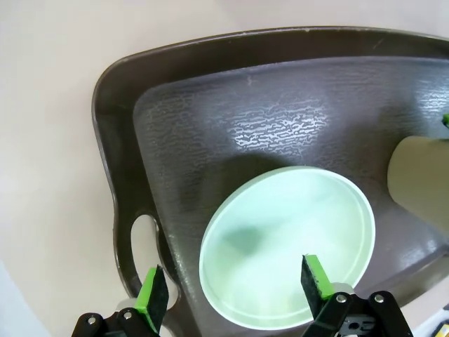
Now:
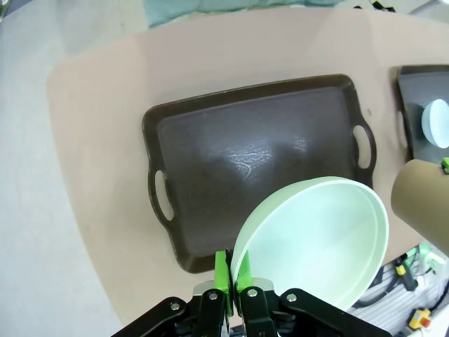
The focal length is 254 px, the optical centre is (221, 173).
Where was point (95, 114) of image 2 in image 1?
[31, 88]
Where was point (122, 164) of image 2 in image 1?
[95, 204]
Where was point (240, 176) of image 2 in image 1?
hidden
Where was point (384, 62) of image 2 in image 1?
out of view
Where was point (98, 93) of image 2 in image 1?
[40, 41]
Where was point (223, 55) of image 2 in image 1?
out of view
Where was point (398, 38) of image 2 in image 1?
out of view
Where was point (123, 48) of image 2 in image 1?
out of view
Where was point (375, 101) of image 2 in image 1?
out of view
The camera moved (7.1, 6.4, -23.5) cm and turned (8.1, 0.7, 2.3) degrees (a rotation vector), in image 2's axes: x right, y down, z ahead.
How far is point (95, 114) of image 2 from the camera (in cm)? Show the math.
Same point in image 1: (31, 88)
Lens distortion: too large to triangulate
Depth by eye: about 37.7 cm
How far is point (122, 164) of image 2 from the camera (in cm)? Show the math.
Same point in image 1: (95, 204)
Lens distortion: too large to triangulate
Depth by eye: about 39.6 cm
